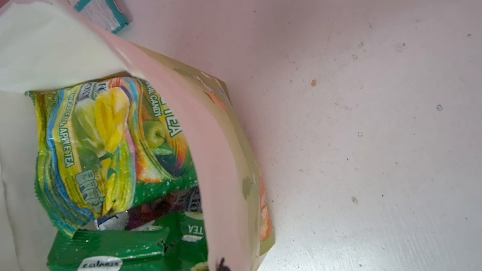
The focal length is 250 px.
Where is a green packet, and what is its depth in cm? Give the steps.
Location: (114, 155)
Endpoints: (78, 84), (128, 209)
Span in pixels = √((128 − 78)² + (209 − 84)²) = 135 px
Actual span ≈ 10.1 cm
Distance = focal length × actual span / span in pixels = 250 × 10.1 / 135 = 18.7 cm
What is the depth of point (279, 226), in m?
0.325
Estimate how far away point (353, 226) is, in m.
0.296
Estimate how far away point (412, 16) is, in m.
0.283
